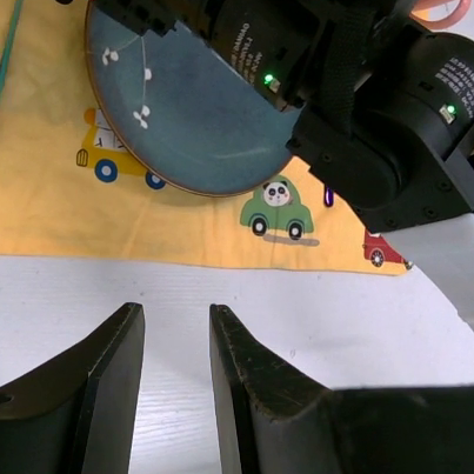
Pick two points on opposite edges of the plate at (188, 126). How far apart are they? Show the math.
True size ≈ 18.6 cm
Edges: (86, 38), (273, 176)
Size in pixels = sqrt((273 - 86)^2 + (176 - 38)^2) = 232 px
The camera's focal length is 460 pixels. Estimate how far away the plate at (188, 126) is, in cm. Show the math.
Depth = focal length * true size / size in pixels = 460 * 18.6 / 232 = 36.9 cm
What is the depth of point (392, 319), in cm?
53.0
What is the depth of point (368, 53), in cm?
18.2
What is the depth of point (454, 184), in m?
0.18
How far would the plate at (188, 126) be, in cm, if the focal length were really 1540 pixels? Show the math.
Depth = focal length * true size / size in pixels = 1540 * 18.6 / 232 = 123.5 cm
